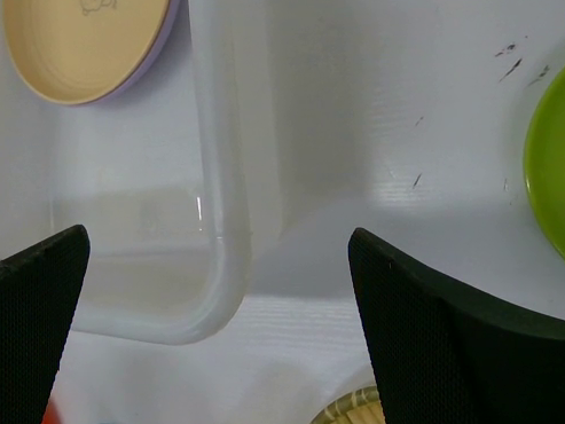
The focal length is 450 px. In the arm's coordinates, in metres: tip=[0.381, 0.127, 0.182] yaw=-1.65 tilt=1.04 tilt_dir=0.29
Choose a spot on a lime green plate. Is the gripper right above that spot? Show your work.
Lime green plate: pixel (559, 133)
Where the gripper would land: (362, 223)
Error right in the picture: about 0.105 m
Error up in the picture: about 0.047 m
Picture right, in the arm's axes = (cos(yaw), sin(yaw)) = (cos(-1.65), sin(-1.65)) = (-0.079, -0.997)
Picture up, in the arm's axes = (-sin(yaw), cos(yaw)) = (0.997, -0.079)
Move = error right * picture right + error up * picture up = 0.105 * (-0.079, -0.997) + 0.047 * (0.997, -0.079) = (0.039, -0.108) m
Target = tip + move = (0.381, 0.127) + (0.039, -0.108) = (0.420, 0.019) m
Distance to move = sqrt(0.039^2 + (-0.108)^2) = 0.115 m
Lined up (within 0.02 m)? 0.115 >= 0.02, so no
